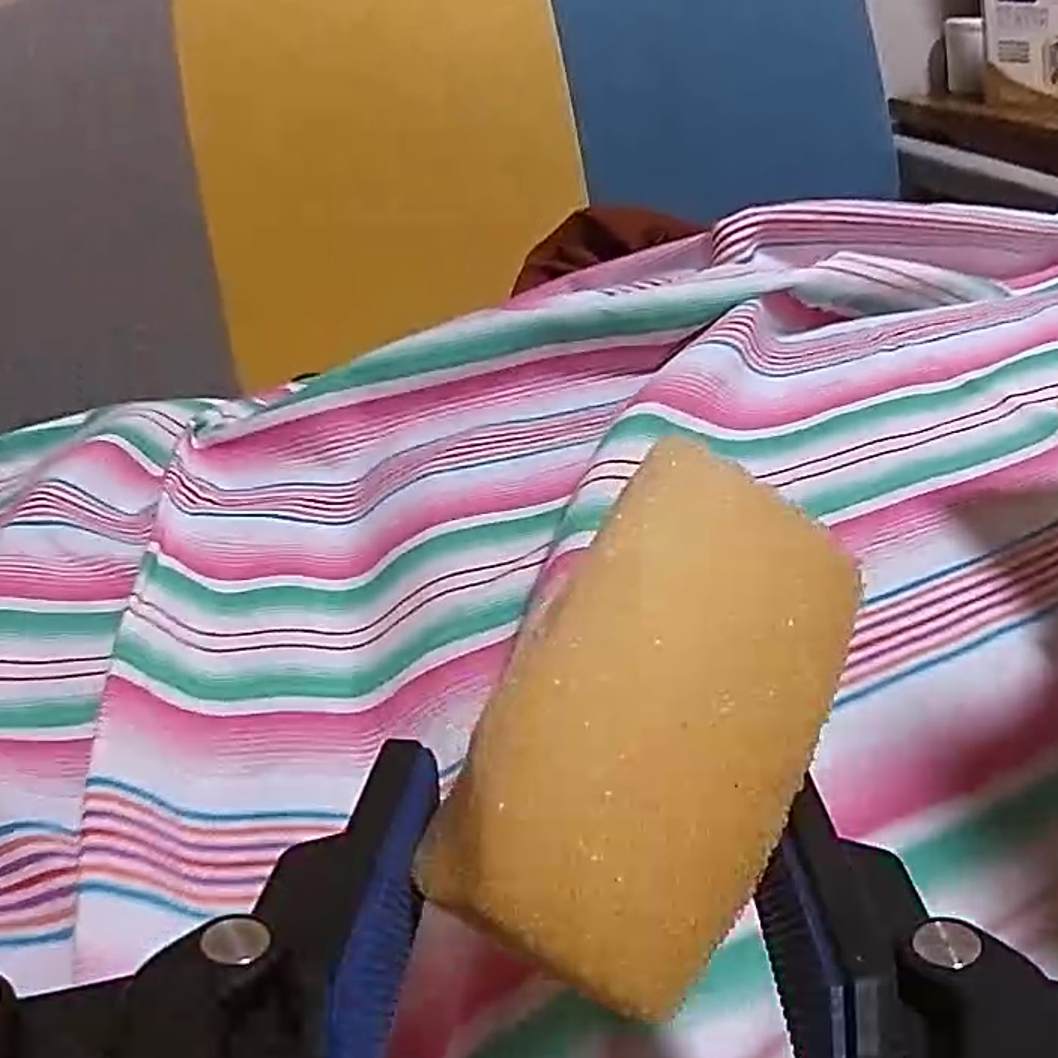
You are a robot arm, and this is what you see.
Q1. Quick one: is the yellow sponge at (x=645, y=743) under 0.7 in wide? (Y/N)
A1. N

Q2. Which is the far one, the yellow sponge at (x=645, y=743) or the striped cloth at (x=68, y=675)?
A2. striped cloth

